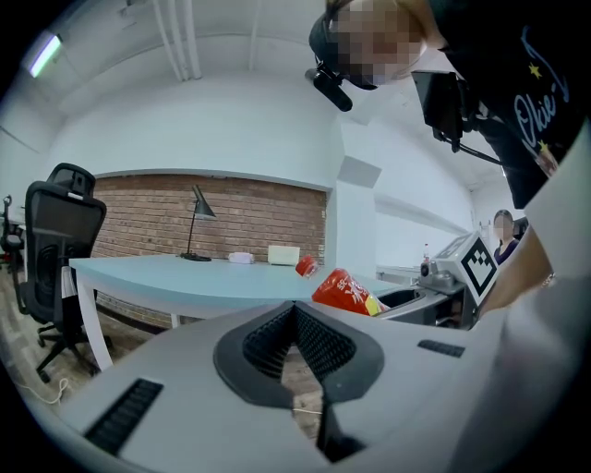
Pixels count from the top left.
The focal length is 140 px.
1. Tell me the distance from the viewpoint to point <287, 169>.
41.3 inches
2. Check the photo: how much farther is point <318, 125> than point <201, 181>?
7.3 inches
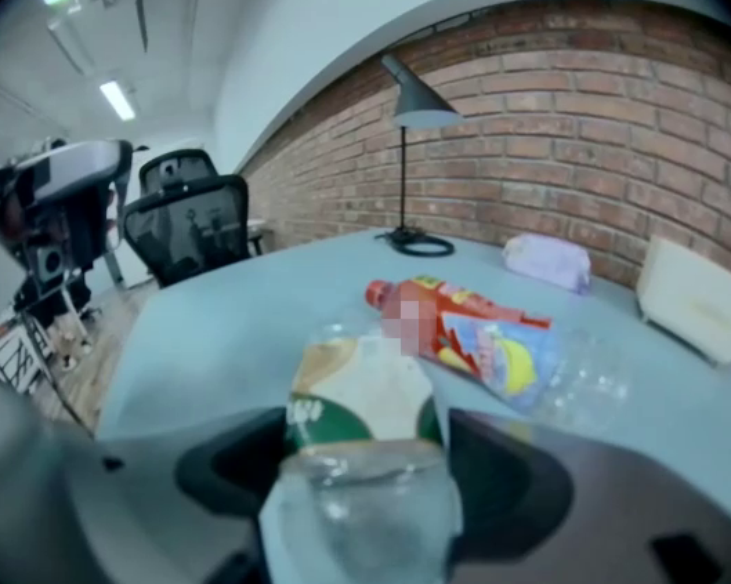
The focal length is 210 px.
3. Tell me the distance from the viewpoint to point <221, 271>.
18.2 inches
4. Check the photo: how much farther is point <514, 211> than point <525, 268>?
5.3 inches
